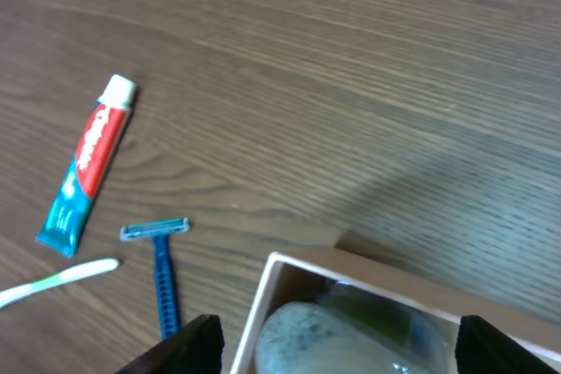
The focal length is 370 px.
the toothpaste tube at x=60, y=232 length: 14.5 centimetres.
dist the toothpaste tube at x=60, y=232 to the blue razor at x=156, y=230: 8.7 centimetres.
